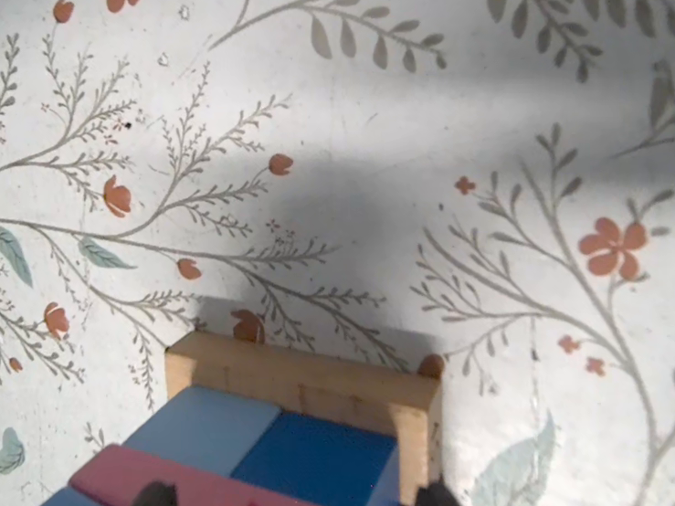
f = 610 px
Q1. What's the straight distance from the point at <29, 426> over to the tower near <304, 457> (centimeters)?
A1. 13.8

Q2. Is the tower near <304, 457> more than 30 cm from where the picture was taken?
A2. no

Q3. Work out how far the point at <270, 230> is from the camera's viewpoint. (in centimeters)
A3. 16.7

Q4. is the camera less than 12 cm away from the point at <282, 177>
A4. no

Q5. what's the real distance the point at <329, 243> to the point at <451, 26>
(in centimeters)
A5. 6.0

